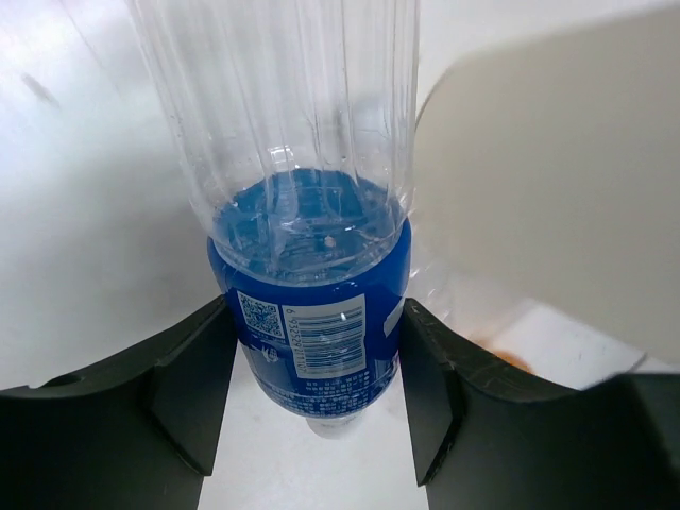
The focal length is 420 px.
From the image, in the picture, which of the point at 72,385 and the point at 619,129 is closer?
the point at 72,385

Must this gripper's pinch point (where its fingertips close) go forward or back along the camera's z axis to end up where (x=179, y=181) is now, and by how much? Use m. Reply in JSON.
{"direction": "forward", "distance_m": 0.067}

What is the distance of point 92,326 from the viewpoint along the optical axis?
0.217m

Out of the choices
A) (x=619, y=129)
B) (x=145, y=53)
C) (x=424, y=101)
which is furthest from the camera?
(x=424, y=101)

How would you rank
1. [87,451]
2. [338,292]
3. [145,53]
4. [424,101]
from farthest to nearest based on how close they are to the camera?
[424,101] → [145,53] → [338,292] → [87,451]

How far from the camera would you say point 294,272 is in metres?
0.105

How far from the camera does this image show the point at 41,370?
0.210 metres

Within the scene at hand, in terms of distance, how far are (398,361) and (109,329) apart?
16.1 centimetres

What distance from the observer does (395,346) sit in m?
0.132

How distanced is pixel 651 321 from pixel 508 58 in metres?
0.154

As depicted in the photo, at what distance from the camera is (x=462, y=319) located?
0.365 meters

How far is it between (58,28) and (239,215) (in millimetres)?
136

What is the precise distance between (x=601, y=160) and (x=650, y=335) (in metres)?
0.075

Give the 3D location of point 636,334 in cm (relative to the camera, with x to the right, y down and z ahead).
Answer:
(13.0, 3.2, 17.6)

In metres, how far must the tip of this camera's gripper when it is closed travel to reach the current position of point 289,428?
0.189

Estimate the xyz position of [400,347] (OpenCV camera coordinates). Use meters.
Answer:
(0.023, 0.030, 0.140)

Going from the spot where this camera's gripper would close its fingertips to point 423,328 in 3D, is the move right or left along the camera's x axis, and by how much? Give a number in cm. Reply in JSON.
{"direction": "right", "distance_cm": 2.9}

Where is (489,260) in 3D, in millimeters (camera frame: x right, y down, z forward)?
(91, 1, 241)

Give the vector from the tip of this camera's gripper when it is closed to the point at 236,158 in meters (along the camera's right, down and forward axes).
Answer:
(-0.034, -0.059, 0.024)

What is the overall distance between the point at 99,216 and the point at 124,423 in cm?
16.3

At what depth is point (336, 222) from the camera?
11.3cm

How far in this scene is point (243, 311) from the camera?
0.116 meters

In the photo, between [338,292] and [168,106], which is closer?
[338,292]

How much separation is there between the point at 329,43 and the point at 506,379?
0.496 ft

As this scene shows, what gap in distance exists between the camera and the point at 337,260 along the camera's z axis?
0.346 ft

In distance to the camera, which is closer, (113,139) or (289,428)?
(113,139)

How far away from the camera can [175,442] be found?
9.1 cm
